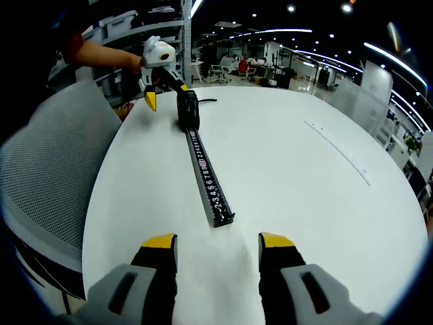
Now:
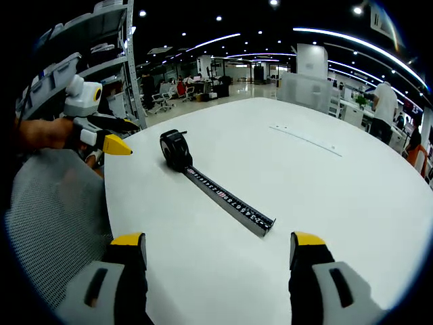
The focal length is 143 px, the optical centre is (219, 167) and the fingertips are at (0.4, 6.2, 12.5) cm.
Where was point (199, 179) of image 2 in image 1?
[194, 142]
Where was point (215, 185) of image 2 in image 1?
[203, 152]
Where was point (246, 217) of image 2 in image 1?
[208, 196]
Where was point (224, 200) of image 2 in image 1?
[200, 169]
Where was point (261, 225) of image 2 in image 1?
[217, 213]
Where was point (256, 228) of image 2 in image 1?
[210, 213]
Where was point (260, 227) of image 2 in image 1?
[214, 213]
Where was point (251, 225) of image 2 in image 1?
[208, 208]
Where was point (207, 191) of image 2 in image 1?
[193, 155]
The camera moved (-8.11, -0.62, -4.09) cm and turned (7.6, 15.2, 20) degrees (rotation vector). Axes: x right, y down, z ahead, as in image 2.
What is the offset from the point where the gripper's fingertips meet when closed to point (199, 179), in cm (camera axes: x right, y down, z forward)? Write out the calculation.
In image 1: (194, 142)
Lens distortion: small
With the camera's turn undone = (194, 142) rotated by (-7.6, -15.2, -20) degrees = (149, 177)
Disparity in x = 149 - 199 = -50 px
Pixels from centre = 149 - 219 = -70 px
Depth = (focal length × move right - pixels from centre × move ahead) / disparity = (143 × (-8.11) - (-70) × (-4.09)) / (-50) = (-1159.73 - 286.3) / (-50) = -1446.03 / (-50) = 28.9 cm
Right of the camera = (x - centre x) × depth / focal length = (199 - 219) × 28.9 / 143 = -4.0 cm
Down from the camera = (y - centre y) × depth / focal length = (179 - 167) × 28.9 / 143 = 2.4 cm
From the fingertips = (right, down, depth) - fingertips = (-4.0, 2.4, 28.9) - (0.4, 6.2, 12.5) = (-4.4, -3.8, 16.4) cm
Between the fingers? no
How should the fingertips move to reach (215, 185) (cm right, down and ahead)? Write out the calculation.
In image 1: (203, 152)
Lens distortion: small
With the camera's turn undone = (203, 152) rotated by (-7.6, -15.2, -20) degrees = (162, 184)
Disparity in x = 162 - 215 = -53 px
Pixels from centre = 162 - 219 = -57 px
Depth = (focal length × move right - pixels from centre × move ahead) / disparity = (143 × (-8.11) - (-57) × (-4.09)) / (-53) = (-1159.73 - 233.13) / (-53) = -1392.86 / (-53) = 26.3 cm
Right of the camera = (x - centre x) × depth / focal length = (215 - 219) × 26.3 / 143 = -0.7 cm
Down from the camera = (y - centre y) × depth / focal length = (185 - 167) × 26.3 / 143 = 3.3 cm
From the fingertips = (right, down, depth) - fingertips = (-0.7, 3.3, 26.3) - (0.4, 6.2, 12.5) = (-1.1, -2.9, 13.8) cm
Between the fingers? no
